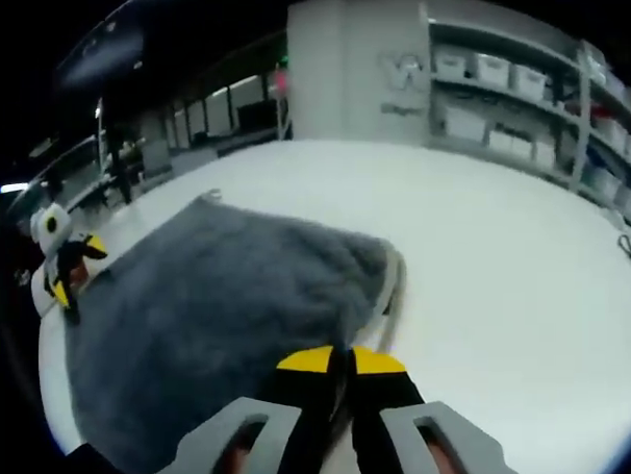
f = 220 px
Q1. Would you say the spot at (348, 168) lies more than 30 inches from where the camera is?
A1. No.

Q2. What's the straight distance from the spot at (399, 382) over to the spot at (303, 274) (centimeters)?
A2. It's about 12.2 centimeters.

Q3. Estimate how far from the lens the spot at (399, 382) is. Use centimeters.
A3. About 6.6 centimeters.

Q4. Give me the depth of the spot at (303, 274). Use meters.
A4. 0.178 meters, roughly.

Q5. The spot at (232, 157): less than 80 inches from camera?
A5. Yes.

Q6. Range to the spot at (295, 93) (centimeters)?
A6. Roughly 225.7 centimeters from the viewpoint.

